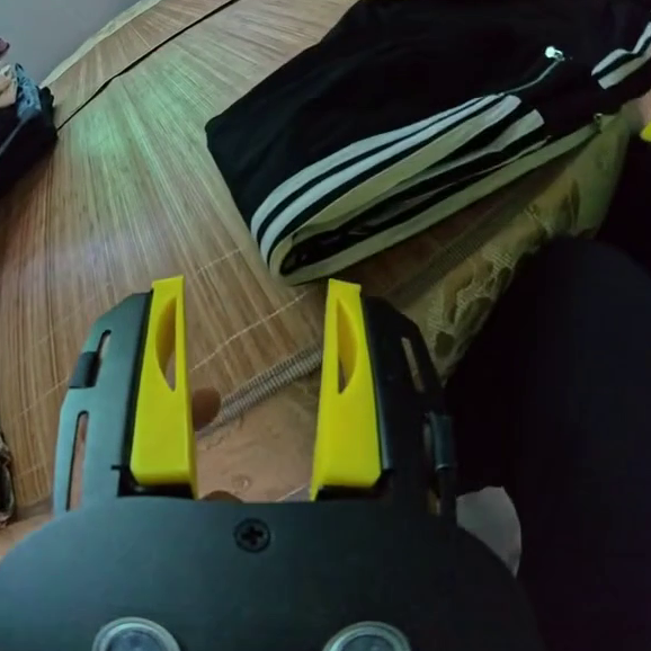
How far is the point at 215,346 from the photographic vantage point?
0.244 metres

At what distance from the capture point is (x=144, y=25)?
59.9 cm

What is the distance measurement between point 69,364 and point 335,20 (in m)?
0.617

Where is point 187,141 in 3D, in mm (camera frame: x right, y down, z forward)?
(-171, -238, 336)

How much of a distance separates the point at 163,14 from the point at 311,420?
1.198m

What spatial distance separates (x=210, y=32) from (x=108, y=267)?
1.844 ft

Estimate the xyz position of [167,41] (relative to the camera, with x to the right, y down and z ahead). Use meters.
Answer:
(-0.338, -0.669, 0.484)

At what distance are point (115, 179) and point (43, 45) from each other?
2176 mm

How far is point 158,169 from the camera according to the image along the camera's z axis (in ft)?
1.091

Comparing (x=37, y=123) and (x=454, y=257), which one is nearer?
(x=454, y=257)

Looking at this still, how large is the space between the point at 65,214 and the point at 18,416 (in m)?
0.314

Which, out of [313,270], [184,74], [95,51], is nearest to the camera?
[313,270]

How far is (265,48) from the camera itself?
0.369 m

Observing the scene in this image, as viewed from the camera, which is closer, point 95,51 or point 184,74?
point 184,74

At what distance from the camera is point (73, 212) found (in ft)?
1.167

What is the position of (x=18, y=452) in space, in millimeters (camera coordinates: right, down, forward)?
(-357, 172, 249)

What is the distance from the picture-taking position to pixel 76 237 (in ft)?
1.102

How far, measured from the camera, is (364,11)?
11.07 inches

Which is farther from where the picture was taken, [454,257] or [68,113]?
[68,113]

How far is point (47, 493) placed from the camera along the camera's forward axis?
22.5 centimetres

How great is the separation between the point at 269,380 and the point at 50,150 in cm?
76.5

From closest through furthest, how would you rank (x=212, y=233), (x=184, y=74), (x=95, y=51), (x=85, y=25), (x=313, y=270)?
(x=313, y=270) < (x=212, y=233) < (x=184, y=74) < (x=95, y=51) < (x=85, y=25)

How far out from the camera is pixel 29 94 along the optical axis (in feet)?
1.295
